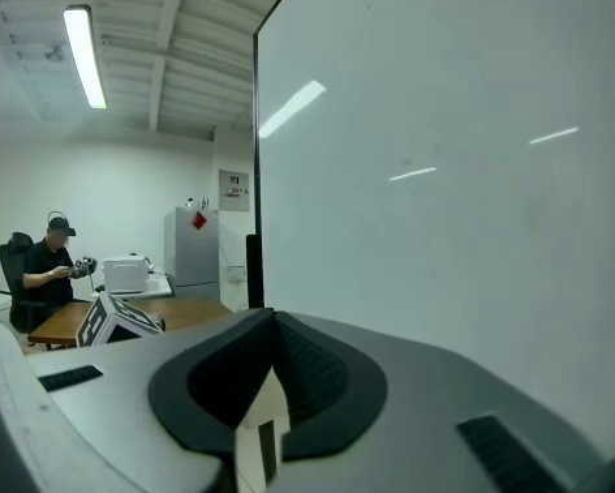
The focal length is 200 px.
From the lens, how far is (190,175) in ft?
8.402

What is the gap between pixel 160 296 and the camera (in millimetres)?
1622

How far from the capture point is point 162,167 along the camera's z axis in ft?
7.417

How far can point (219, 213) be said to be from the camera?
2.834 m

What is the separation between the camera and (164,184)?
7.629ft

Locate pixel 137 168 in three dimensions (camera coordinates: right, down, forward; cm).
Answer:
(-237.4, -104.2, 202.8)

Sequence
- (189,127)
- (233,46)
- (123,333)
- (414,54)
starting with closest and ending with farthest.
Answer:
(123,333) → (414,54) → (233,46) → (189,127)

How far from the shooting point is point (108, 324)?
12.8 centimetres

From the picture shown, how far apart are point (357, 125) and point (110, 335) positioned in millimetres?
411

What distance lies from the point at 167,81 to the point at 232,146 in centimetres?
145.8

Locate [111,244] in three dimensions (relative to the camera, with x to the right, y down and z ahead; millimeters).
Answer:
(-2609, 61, 1913)

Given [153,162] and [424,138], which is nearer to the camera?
[424,138]

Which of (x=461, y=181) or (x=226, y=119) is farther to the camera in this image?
(x=226, y=119)

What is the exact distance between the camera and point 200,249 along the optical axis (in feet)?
7.849

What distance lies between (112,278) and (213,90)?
7.570 ft

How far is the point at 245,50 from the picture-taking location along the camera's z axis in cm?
123.3

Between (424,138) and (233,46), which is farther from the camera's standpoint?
(233,46)

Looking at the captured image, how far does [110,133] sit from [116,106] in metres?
0.461

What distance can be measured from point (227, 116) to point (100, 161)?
1950mm

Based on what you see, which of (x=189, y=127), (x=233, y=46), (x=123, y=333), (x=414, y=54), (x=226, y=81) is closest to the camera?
(x=123, y=333)

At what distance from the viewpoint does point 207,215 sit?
8.067 feet

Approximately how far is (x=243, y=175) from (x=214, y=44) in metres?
2.032

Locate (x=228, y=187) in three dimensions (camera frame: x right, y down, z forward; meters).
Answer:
(-1.247, -0.933, 2.876)
